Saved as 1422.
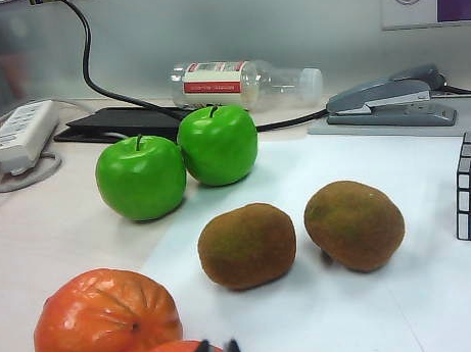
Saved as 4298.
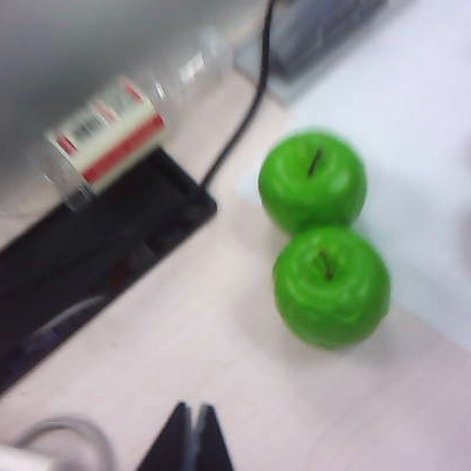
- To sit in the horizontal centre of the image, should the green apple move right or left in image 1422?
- Right.
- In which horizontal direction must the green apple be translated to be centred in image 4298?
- Left.
